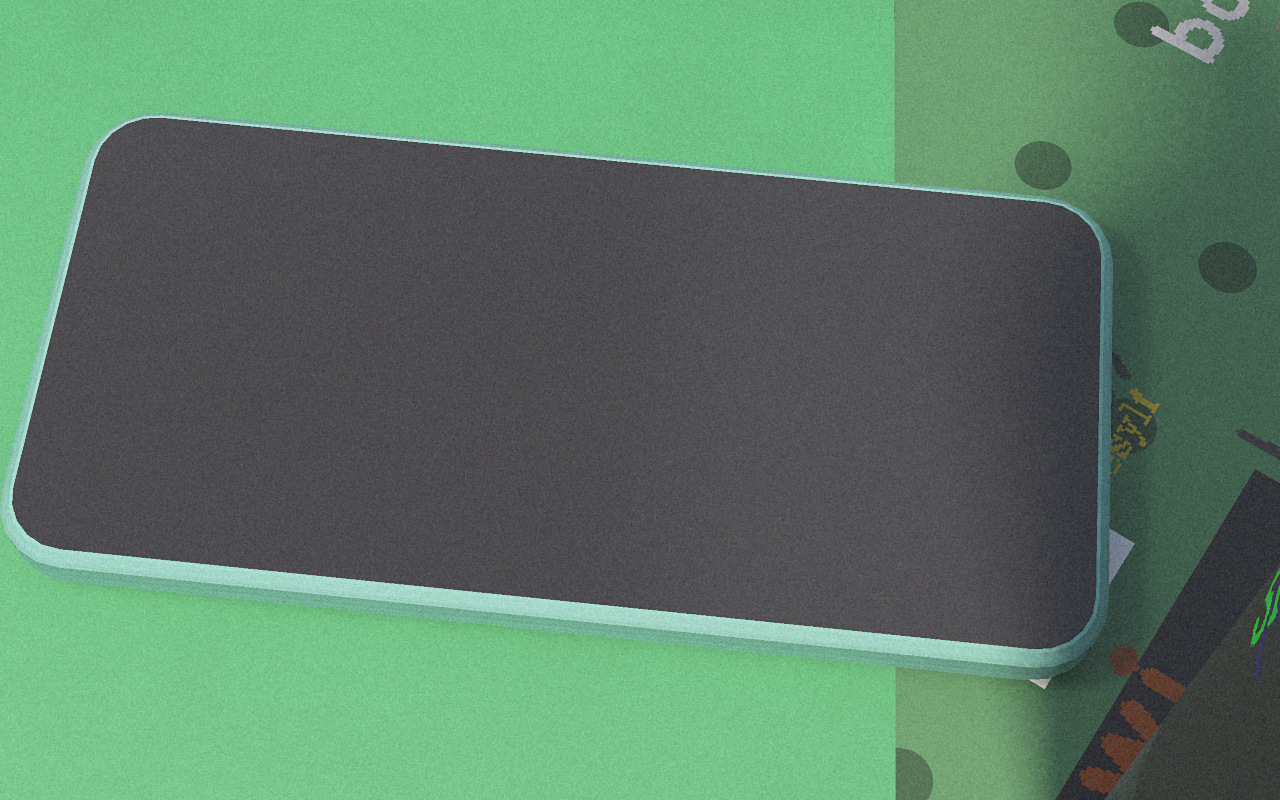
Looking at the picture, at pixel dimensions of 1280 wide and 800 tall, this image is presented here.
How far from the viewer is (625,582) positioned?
287 millimetres

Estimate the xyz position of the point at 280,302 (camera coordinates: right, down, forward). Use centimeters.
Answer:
(-5.0, -1.4, 30.5)

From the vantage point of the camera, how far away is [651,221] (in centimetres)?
31.1

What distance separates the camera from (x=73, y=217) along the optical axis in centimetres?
31.1

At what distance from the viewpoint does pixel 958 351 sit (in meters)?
0.30

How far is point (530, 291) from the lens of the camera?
306 millimetres

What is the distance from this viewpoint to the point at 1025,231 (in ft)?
1.02

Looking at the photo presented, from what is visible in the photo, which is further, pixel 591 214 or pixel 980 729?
pixel 591 214

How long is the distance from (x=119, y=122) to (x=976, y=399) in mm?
130

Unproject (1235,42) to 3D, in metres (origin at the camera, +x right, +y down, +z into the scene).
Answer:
(0.091, -0.055, 0.336)

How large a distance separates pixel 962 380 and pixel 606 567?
2.20 inches

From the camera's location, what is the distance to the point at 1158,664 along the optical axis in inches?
11.50

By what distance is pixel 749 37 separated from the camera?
0.34 meters

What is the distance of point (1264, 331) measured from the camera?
12.37 inches

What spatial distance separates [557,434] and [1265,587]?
0.375ft

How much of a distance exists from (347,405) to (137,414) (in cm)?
2.8

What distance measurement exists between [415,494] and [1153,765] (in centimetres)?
10.6

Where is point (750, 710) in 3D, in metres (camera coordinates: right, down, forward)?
(0.015, 0.041, 0.288)

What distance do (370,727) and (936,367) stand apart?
3.57 inches
